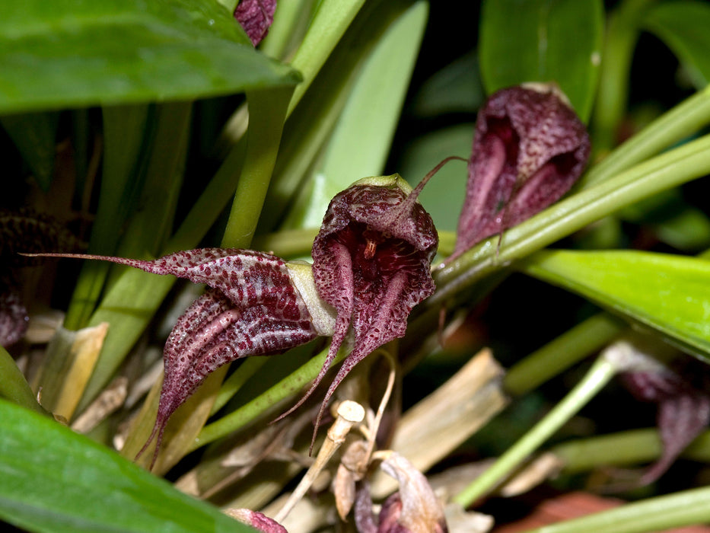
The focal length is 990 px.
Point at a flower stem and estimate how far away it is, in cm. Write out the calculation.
Pixel: (539, 432)
Edge pixels: (460, 504), (612, 364)
Size in the image = √((612 − 460)² + (504 − 364)²) = 207 px
True size ≈ 2.6 cm
Depth = focal length × true size ÷ size in the image = 990 × 2.6 ÷ 207 = 12.4 cm
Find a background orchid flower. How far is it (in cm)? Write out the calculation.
Pixel: (520, 160)
Edge pixels: (457, 254), (559, 90)
Size in the image = √((559 − 457)² + (254 − 90)²) = 193 px
True size ≈ 2.2 cm
Depth = focal length × true size ÷ size in the image = 990 × 2.2 ÷ 193 = 11.3 cm
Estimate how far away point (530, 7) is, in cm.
14.2
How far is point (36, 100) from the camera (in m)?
0.072
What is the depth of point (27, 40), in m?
0.075
